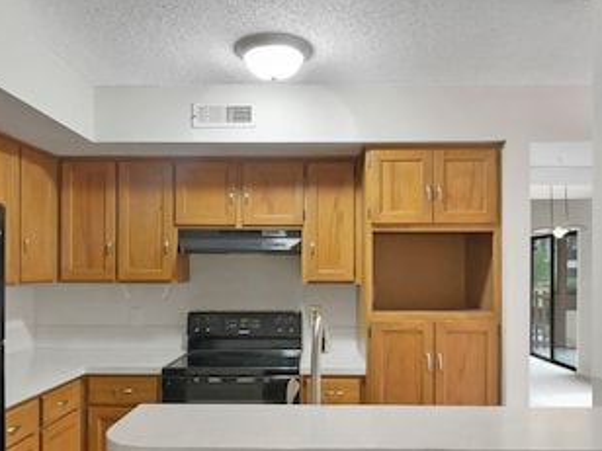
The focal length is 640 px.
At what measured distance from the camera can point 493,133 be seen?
11.6ft

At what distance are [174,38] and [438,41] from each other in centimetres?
112

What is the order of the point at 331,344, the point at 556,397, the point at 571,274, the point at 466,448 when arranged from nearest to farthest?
the point at 466,448 < the point at 331,344 < the point at 556,397 < the point at 571,274

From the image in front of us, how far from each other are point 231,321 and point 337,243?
0.89 m

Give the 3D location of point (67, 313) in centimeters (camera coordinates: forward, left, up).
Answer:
(423, 155, -60)

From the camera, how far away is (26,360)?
3.87 meters

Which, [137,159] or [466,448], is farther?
[137,159]

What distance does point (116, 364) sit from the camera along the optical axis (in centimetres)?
373

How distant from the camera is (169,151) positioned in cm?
378

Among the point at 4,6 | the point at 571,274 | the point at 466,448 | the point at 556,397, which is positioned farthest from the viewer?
the point at 571,274

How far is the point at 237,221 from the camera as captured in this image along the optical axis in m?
3.89

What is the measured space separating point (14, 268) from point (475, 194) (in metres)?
2.49

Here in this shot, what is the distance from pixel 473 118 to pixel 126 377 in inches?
94.5

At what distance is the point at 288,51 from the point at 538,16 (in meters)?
0.99

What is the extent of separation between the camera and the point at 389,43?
2.89 metres

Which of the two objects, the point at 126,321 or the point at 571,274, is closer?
the point at 126,321

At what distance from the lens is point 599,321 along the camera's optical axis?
7.31 feet

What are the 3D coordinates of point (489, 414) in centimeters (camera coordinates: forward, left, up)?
(147, -45, -45)

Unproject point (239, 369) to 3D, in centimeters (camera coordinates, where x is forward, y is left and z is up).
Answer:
(357, 35, -83)

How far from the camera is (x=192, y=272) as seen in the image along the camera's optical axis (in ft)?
13.9

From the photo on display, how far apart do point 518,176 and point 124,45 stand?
2.11 m

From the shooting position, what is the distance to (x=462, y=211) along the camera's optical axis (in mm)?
3582

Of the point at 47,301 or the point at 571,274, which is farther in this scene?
the point at 571,274
